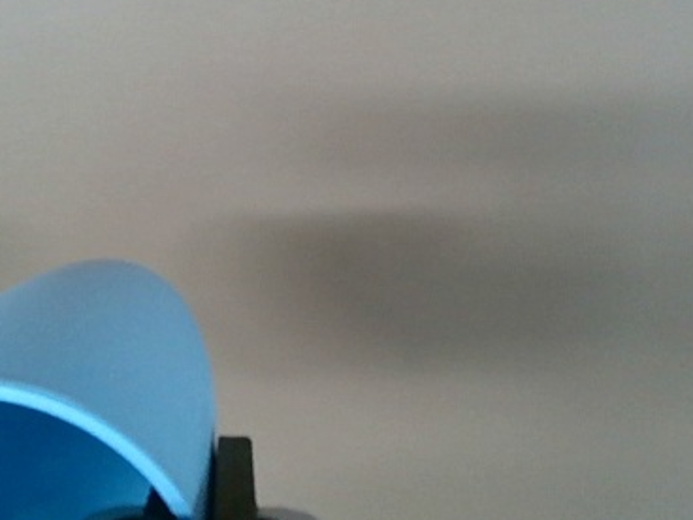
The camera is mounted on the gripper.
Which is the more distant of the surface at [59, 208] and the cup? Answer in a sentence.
As for the surface at [59, 208] and the cup, the farther away is the surface at [59, 208].

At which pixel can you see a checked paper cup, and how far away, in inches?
I don't see any checked paper cup in this image.

